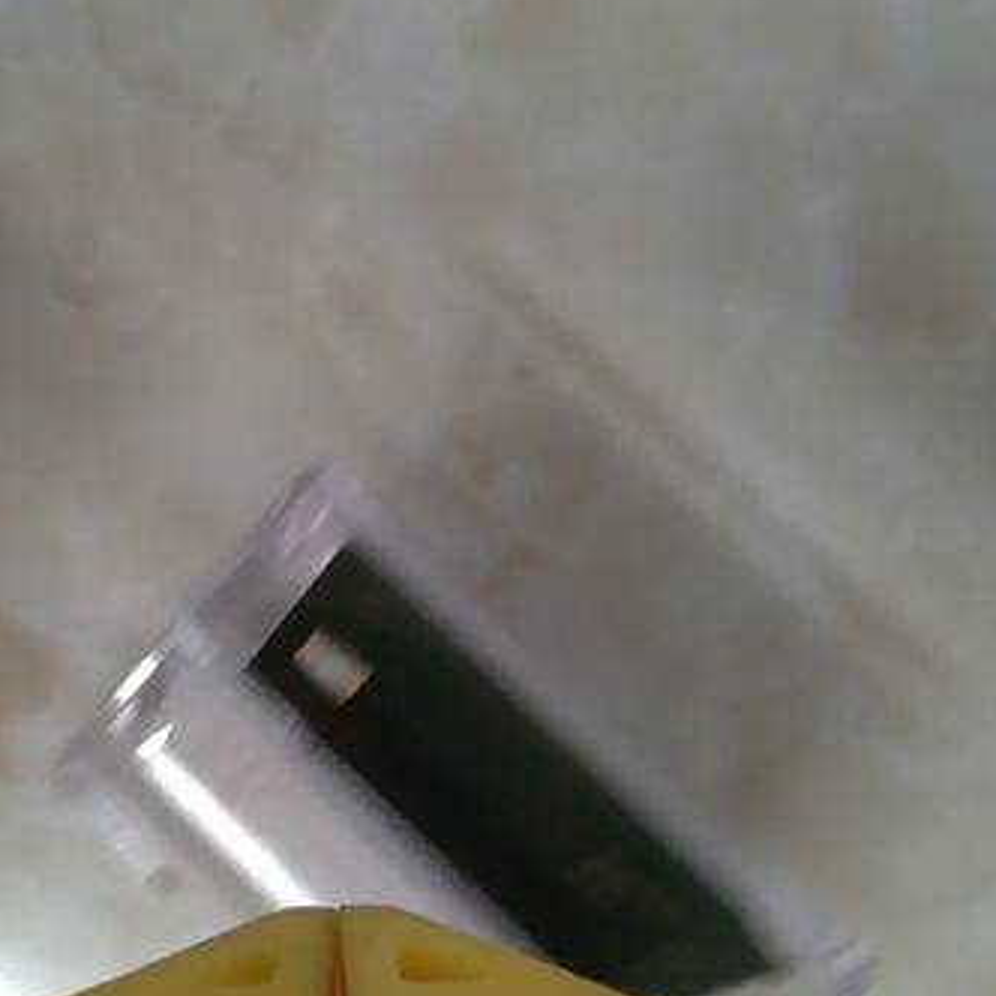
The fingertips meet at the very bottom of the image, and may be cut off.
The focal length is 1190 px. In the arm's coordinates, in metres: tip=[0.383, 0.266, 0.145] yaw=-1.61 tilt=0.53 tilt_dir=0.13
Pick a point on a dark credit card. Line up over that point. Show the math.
Dark credit card: pixel (529, 790)
Where the gripper would land: (393, 792)
Error right in the picture ≈ 0.020 m
Error up in the picture ≈ 0.002 m
Picture right, in the arm's axes = (cos(yaw), sin(yaw)) = (cos(-1.61), sin(-1.61)) = (-0.039, -0.999)
Picture up, in the arm's axes = (-sin(yaw), cos(yaw)) = (0.999, -0.039)
Move = error right · picture right + error up · picture up = 0.020 · (-0.039, -0.999) + 0.002 · (0.999, -0.039) = (0.001, -0.020) m
Target = tip + move = (0.383, 0.266) + (0.001, -0.020) = (0.384, 0.246) m
Distance to move = √(0.001² + (-0.020)²) = 0.02002 m
Lined up to begin with (within 0.02 m)? 0.02002 ≥ 0.02, so no
